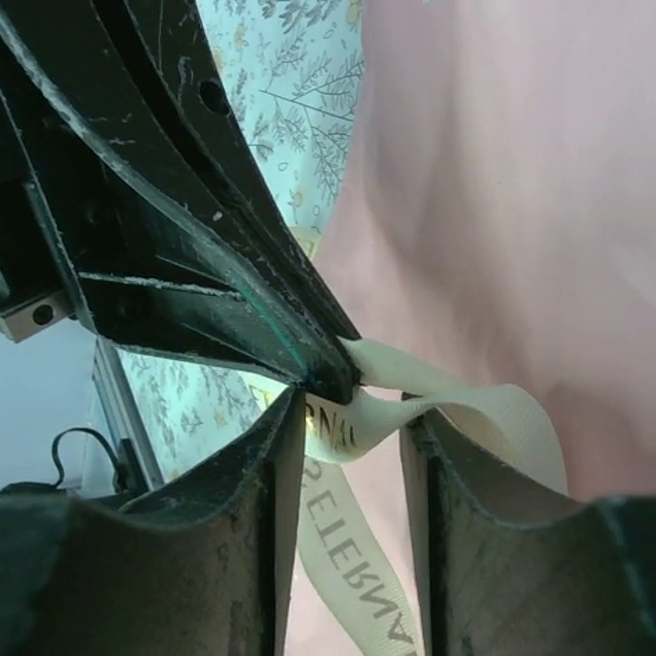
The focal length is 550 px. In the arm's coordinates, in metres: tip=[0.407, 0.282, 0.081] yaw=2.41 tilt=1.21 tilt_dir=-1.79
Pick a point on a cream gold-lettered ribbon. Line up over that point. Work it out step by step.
Cream gold-lettered ribbon: pixel (338, 427)
Where the gripper would land: (506, 392)
Offset right in the picture ≈ 0.007 m (as if seen from straight overhead; perspective puts the point's pixel left of the landing spot)
Offset up in the picture ≈ -0.006 m
Picture right, in the arm's axes = (cos(yaw), sin(yaw)) = (cos(2.41), sin(2.41)) = (-0.744, 0.668)
Picture up, in the arm's axes = (-sin(yaw), cos(yaw)) = (-0.668, -0.744)
Move = offset right × picture right + offset up × picture up = 0.007 × (-0.744, 0.668) + (-0.006) × (-0.668, -0.744) = (-0.001, 0.009) m
New position = tip + move = (0.407, 0.282) + (-0.001, 0.009) = (0.406, 0.291) m
Length of the move = √((-0.001)² + 0.009²) = 0.009 m
Already lined up (within 0.02 m)? 0.009 < 0.02, so yes
